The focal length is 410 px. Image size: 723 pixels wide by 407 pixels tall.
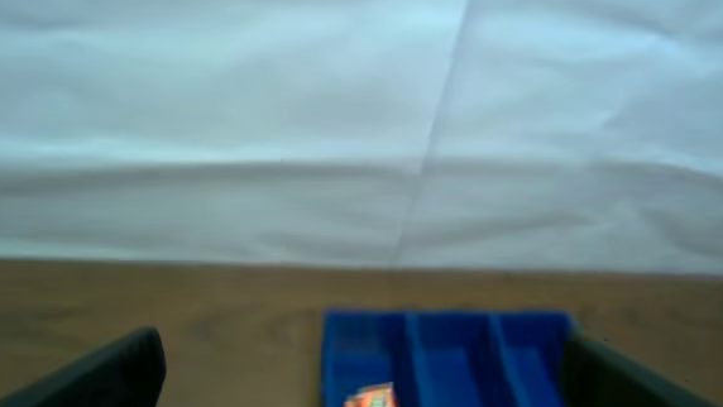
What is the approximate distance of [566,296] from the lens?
0.644 m

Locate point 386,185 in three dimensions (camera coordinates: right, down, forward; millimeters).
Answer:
(29, -21, 482)

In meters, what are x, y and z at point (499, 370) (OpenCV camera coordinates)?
(0.152, 0.184, 0.449)

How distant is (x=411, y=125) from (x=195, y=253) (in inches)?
12.94

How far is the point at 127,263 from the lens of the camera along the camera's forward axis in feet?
1.777

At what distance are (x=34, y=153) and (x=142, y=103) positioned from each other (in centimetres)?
13.8

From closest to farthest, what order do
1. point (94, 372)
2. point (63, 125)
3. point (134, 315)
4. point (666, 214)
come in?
point (94, 372)
point (63, 125)
point (134, 315)
point (666, 214)

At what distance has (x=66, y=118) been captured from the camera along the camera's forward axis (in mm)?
401

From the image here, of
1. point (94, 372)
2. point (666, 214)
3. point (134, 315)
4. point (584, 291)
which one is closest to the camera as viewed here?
point (94, 372)

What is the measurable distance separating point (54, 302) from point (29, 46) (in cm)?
30.1

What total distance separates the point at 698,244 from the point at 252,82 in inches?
27.02

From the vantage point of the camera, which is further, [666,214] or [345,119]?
[666,214]

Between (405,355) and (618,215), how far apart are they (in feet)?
1.159

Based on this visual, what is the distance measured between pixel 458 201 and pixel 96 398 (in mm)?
469

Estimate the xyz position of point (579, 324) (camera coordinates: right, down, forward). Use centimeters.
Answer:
(32.2, 17.9, 60.8)

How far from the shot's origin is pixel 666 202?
55.1cm

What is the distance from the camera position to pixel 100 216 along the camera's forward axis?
1.589 feet

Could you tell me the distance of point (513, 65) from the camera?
0.404m

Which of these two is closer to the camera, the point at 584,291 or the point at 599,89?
the point at 599,89

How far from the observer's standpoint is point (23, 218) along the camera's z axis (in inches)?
18.76

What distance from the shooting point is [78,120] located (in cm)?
40.4

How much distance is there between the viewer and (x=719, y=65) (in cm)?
43.1

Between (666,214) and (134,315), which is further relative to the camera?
(666,214)
